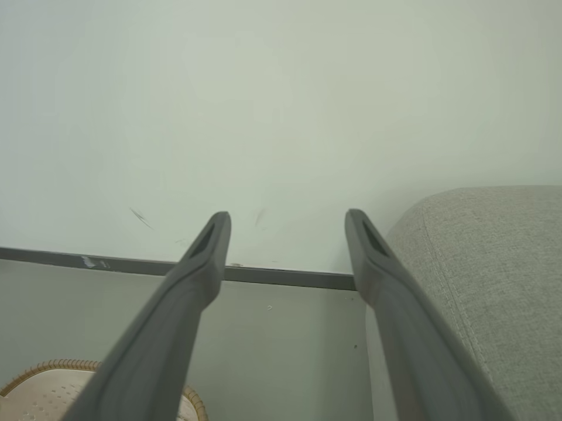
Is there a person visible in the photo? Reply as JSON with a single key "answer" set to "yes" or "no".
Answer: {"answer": "no"}
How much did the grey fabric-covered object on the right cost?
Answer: Can't tell from the photo
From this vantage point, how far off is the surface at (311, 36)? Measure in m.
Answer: 0.334
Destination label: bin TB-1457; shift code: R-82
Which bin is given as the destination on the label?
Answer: TB-1457
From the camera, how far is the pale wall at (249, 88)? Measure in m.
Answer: 0.384
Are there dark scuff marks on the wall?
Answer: Yes, there are
